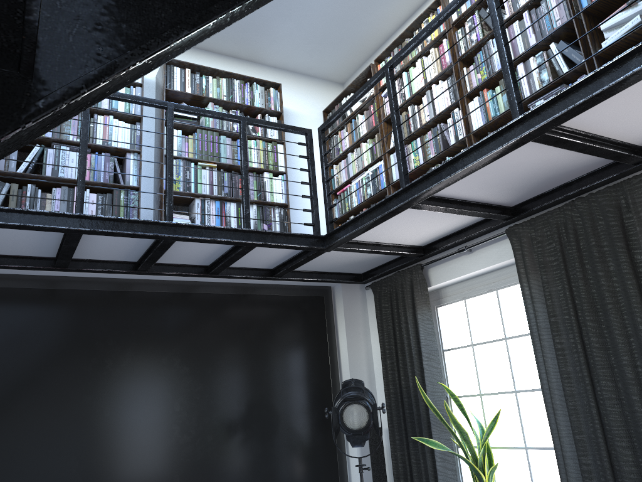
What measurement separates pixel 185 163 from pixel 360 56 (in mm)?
2087

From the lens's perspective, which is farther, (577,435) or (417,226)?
(417,226)

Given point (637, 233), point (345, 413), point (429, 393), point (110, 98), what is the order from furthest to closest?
point (429, 393), point (345, 413), point (110, 98), point (637, 233)

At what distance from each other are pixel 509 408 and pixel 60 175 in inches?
134

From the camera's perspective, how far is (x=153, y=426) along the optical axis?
391cm

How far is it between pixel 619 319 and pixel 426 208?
1.14m

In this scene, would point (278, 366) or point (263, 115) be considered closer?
point (278, 366)

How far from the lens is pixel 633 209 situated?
9.20 feet

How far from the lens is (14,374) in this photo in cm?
360

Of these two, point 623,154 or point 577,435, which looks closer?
point 623,154

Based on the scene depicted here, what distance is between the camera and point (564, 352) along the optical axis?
121 inches

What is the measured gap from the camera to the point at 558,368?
312 cm

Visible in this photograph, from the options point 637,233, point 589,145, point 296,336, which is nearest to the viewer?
point 589,145

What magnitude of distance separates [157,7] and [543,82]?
3044 mm

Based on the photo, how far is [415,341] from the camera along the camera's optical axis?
13.7 ft

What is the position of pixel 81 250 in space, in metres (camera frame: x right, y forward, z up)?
(-1.58, 3.66, -0.21)

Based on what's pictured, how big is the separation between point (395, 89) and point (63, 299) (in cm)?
268

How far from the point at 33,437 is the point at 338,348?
2.40 m

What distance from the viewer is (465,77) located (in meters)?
3.75

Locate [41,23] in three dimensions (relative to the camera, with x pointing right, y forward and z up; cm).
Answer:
(-24, 48, 17)

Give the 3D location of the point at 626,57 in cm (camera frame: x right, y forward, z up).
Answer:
(111, 203, 59)

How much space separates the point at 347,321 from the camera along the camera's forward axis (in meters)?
4.83

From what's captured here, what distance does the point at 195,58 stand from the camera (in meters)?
4.94
